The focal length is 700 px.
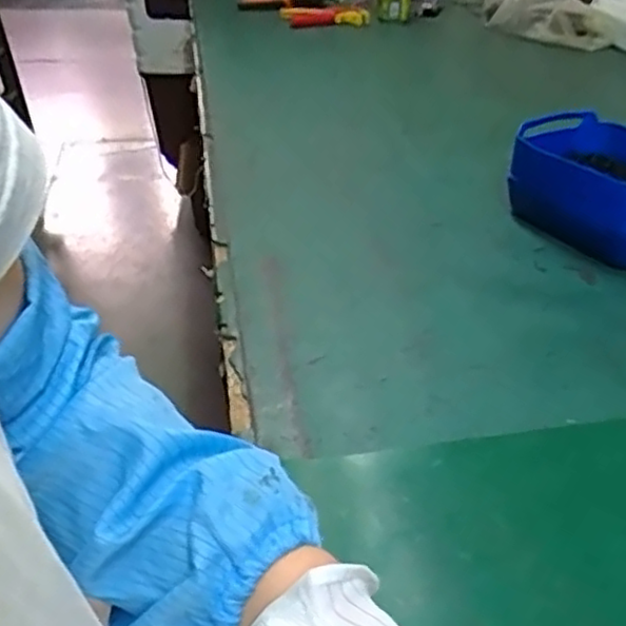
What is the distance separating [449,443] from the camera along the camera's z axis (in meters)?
0.442

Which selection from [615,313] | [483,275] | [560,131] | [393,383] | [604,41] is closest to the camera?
[393,383]

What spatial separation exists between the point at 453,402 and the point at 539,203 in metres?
0.319

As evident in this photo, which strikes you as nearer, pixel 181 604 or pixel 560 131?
pixel 181 604

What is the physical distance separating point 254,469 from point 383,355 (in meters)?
0.246

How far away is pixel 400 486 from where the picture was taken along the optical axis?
414 millimetres

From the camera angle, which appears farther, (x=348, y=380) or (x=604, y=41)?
(x=604, y=41)

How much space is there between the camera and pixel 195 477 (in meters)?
0.288

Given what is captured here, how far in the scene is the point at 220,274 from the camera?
651 mm

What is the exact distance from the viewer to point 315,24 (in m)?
1.492

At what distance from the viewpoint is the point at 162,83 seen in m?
2.302

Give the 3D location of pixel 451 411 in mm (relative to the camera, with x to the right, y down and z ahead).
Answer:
(96, 69, 471)

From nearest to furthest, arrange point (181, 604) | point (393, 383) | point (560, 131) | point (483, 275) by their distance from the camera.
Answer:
point (181, 604), point (393, 383), point (483, 275), point (560, 131)

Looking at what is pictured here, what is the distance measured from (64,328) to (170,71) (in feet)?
6.814

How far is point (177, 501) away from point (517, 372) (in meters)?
0.311

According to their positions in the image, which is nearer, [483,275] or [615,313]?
[615,313]

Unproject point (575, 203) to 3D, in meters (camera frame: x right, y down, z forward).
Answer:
(0.255, -0.102, 0.681)

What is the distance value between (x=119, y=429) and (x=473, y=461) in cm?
22.7

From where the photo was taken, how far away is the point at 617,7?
4.620 ft

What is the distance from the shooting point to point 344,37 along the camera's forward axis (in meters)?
1.480

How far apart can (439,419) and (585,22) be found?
1.265 metres

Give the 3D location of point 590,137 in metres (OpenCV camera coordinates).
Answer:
(0.308, -0.189, 0.789)

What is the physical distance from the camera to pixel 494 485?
1.348 ft
